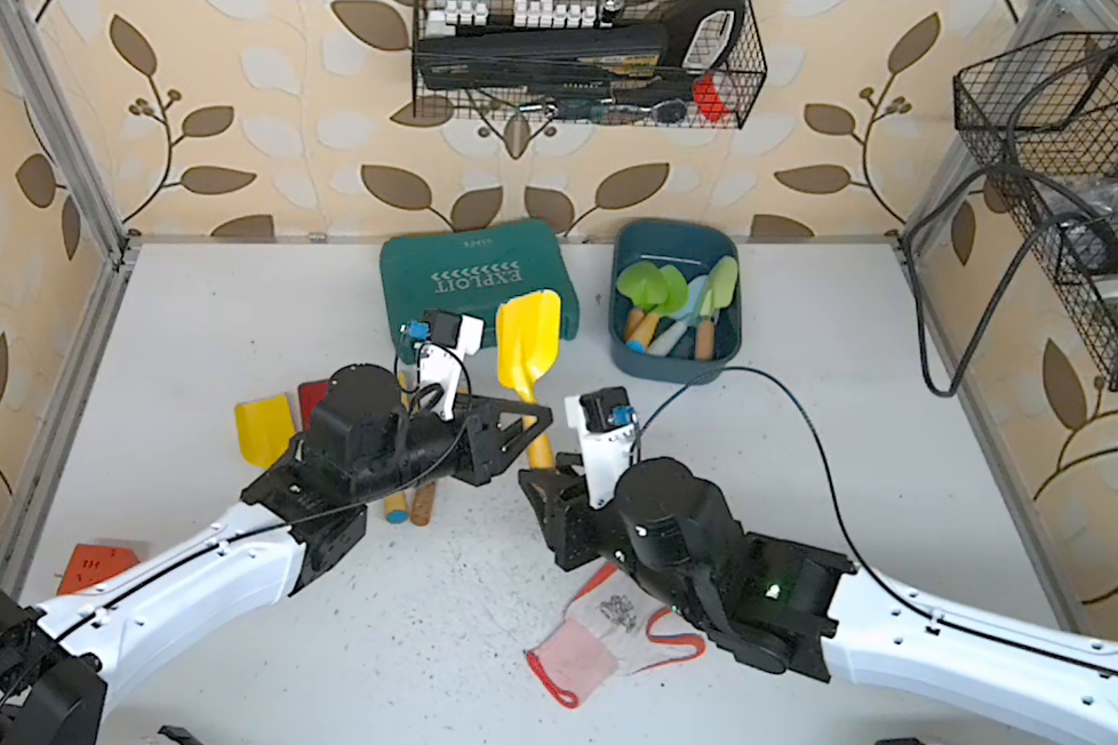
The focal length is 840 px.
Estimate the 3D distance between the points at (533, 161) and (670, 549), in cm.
70.2
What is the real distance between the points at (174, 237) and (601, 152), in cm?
64.0
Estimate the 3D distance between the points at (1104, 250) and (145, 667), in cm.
84.8
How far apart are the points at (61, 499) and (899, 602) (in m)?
0.882
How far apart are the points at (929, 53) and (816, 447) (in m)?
0.645
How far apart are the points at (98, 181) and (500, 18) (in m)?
0.654
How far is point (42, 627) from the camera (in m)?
0.457
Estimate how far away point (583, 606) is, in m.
0.882
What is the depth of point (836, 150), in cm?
113.7
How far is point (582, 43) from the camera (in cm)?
81.8
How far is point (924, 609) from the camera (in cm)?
51.7
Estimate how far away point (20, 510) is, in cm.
101.6
